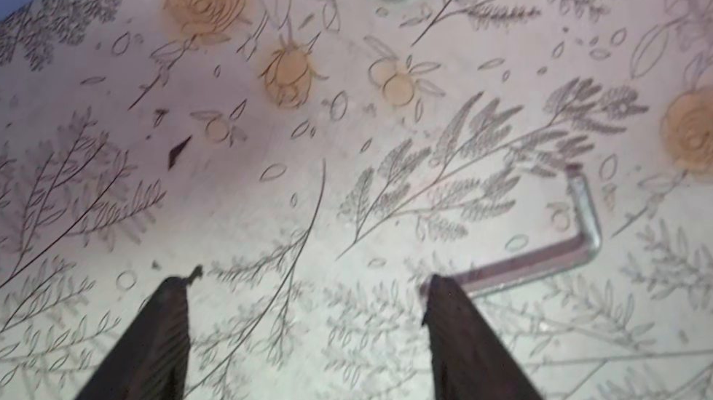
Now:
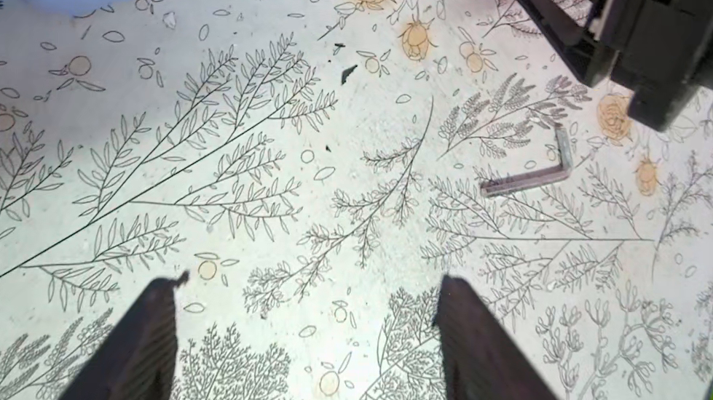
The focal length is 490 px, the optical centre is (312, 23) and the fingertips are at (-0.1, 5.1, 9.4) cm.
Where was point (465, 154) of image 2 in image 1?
[389, 242]
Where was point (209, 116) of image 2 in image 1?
out of view
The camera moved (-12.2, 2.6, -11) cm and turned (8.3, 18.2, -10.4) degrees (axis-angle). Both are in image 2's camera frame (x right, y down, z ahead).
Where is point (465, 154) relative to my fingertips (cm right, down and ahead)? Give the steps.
Match in image 1: (389, 242)
Lens distortion: small
Without the rotation = (389, 242) rotated by (-8.3, -18.2, 10.4) degrees = (180, 335)
Parallax in x = 180 - 465 = -285 px
Pixels from centre = 180 - 312 = -132 px
Depth = (focal length * move right - pixels from centre * move ahead) / parallax = (490 * (-12.2) - (-132) * (-11)) / (-285) = (-5978 - 1452) / (-285) = -7430 / (-285) = 26.1 cm
Right of the camera: about 8.2 cm
Down from the camera: about 6.5 cm
Offset = (right, down, depth) - fingertips = (8.2, 6.5, 26.1) - (-0.1, 5.1, 9.4) = (8.3, 1.4, 16.7) cm
Between the fingers? no
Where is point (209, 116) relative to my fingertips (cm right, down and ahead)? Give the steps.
Match in image 1: out of view, so can't triangulate
Depth: about 22.1 cm
Right of the camera: about -4.6 cm
Down from the camera: about 3.9 cm
Offset = (right, down, depth) - fingertips = (-4.6, 3.9, 22.1) - (-0.1, 5.1, 9.4) = (-4.5, -1.2, 12.7) cm
Between the fingers? no
